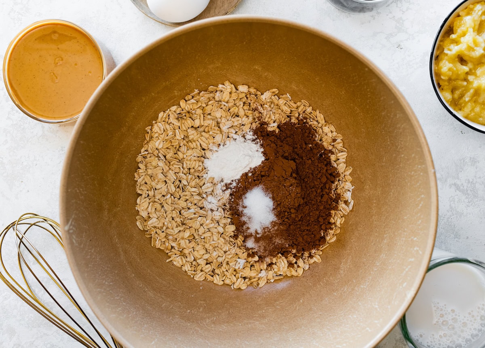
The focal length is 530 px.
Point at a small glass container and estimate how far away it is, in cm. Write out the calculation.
Location: (53, 70)
Edge pixels: (26, 114), (79, 27)
Size in pixels = √((79 - 26)² + (114 - 27)²) = 102 px
Real size ≈ 7.4 cm
Depth = focal length × real size / size in pixels = 530 × 7.4 / 102 = 38.5 cm
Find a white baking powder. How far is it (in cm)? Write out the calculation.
Location: (234, 158)
Edge pixels: (206, 175), (259, 143)
Size in pixels = √((259 - 206)² + (175 - 143)²) = 62 px
Real size ≈ 4.4 cm
Depth = focal length × real size / size in pixels = 530 × 4.4 / 62 = 37.6 cm
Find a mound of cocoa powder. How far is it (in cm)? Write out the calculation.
Location: (289, 190)
Edge pixels: (282, 253), (298, 121)
Size in pixels = √((298 - 282)² + (253 - 121)²) = 133 px
Real size ≈ 9.3 cm
Depth = focal length × real size / size in pixels = 530 × 9.3 / 133 = 37.1 cm
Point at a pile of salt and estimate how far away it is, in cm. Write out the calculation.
Location: (257, 211)
Edge pixels: (256, 186), (259, 236)
Size in pixels = √((259 - 256)² + (236 - 186)²) = 50 px
Real size ≈ 3.5 cm
Depth = focal length × real size / size in pixels = 530 × 3.5 / 50 = 37.1 cm
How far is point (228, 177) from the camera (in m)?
0.38
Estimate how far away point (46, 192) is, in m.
0.40
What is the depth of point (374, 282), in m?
0.35
